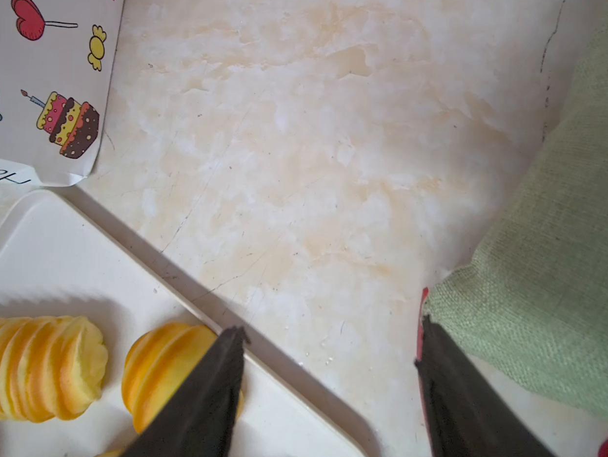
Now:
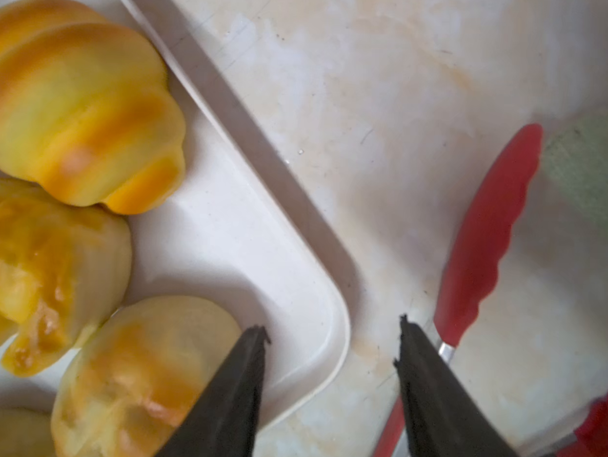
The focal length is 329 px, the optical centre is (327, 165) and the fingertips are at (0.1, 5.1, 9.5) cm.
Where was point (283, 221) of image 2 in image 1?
[309, 410]
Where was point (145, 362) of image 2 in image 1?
out of view
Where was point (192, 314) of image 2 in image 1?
out of view
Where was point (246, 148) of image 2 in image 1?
[275, 366]
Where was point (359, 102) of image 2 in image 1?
[331, 308]
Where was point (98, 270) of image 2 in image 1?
out of view
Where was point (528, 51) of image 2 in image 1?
[413, 237]
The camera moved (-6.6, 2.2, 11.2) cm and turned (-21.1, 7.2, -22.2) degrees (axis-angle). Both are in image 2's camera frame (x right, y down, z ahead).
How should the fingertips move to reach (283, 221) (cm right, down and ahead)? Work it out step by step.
Match in image 1: (309, 410)
Lens distortion: small, but non-square pixels can throw off triangulation
Depth ≈ 15.7 cm
Right of the camera ≈ -2.1 cm
Down from the camera ≈ 2.5 cm
Offset = (right, down, depth) - fingertips = (-2.1, 2.5, 15.7) - (0.1, 5.1, 9.5) = (-2.2, -2.6, 6.2) cm
Would the fingertips close on that exact spot? no
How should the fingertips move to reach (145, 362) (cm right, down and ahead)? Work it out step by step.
Match in image 1: out of view, so can't triangulate
Depth ≈ 13.1 cm
Right of the camera ≈ -7.3 cm
Down from the camera ≈ 7.3 cm
Offset = (right, down, depth) - fingertips = (-7.3, 7.3, 13.1) - (0.1, 5.1, 9.5) = (-7.4, 2.2, 3.6) cm
Would the fingertips close on that exact spot? no
